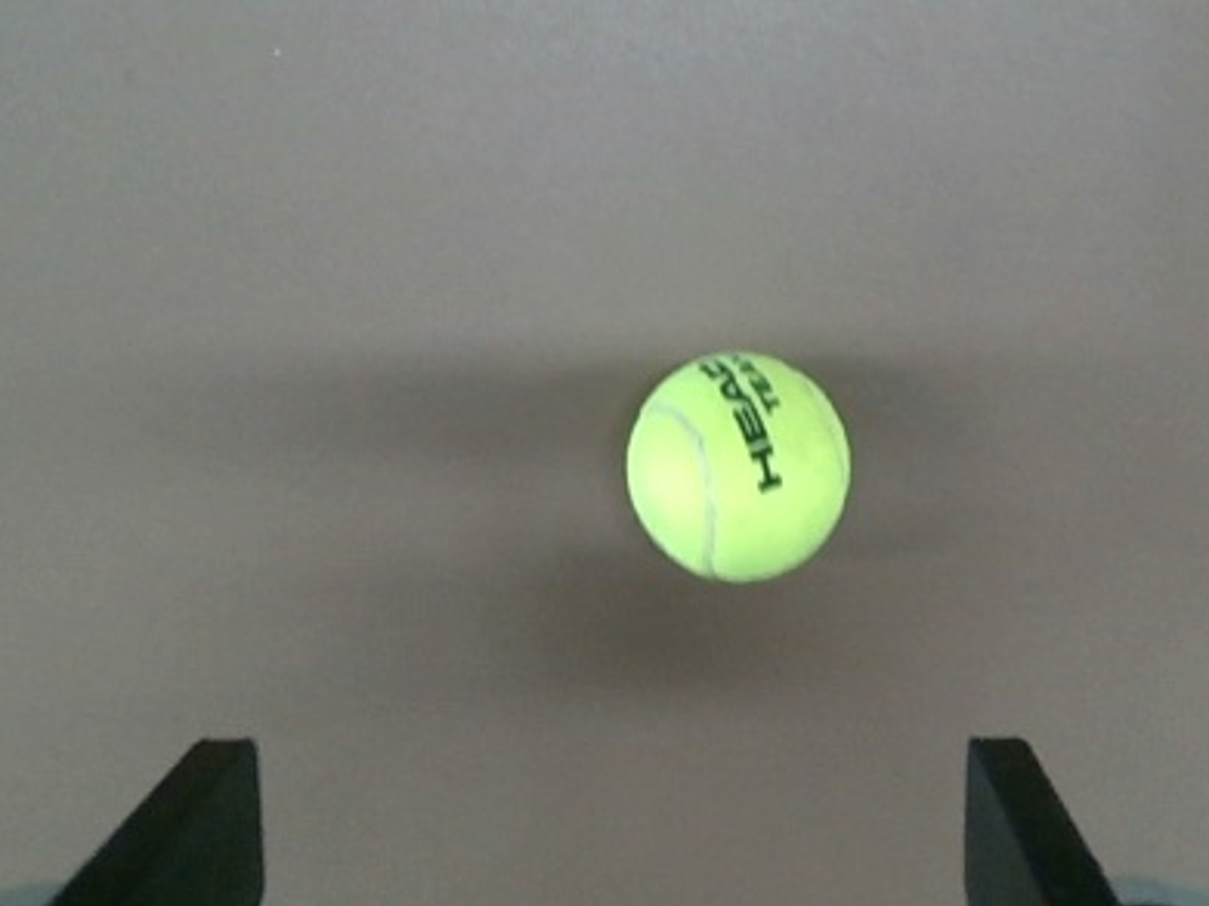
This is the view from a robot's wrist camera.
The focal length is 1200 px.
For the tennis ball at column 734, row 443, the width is 6.2 cm.
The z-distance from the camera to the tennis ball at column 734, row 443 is 32.8 cm.
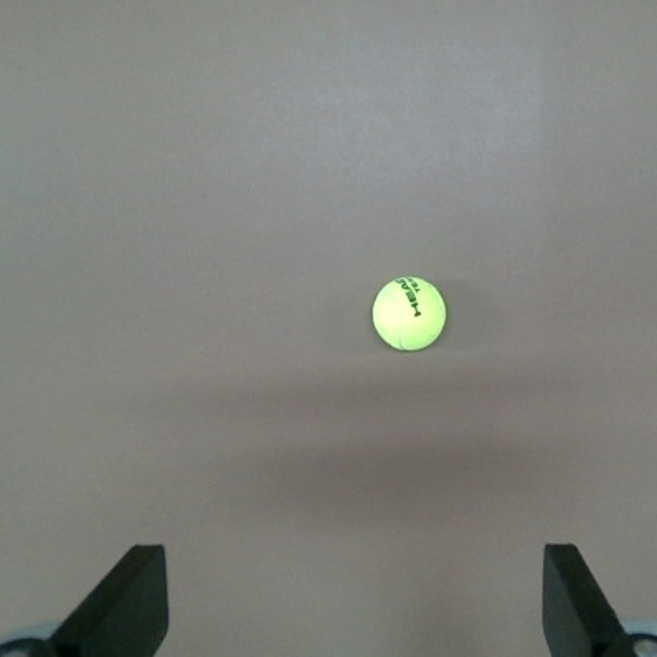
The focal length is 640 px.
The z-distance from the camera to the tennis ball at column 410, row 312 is 55.6 cm.
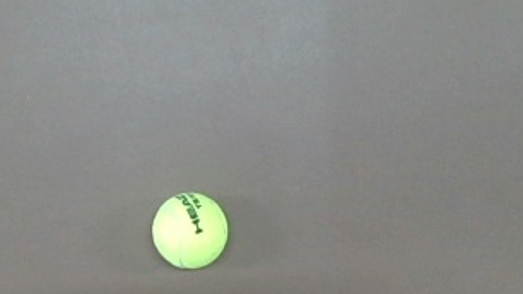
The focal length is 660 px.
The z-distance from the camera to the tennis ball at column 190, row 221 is 55.6 cm.
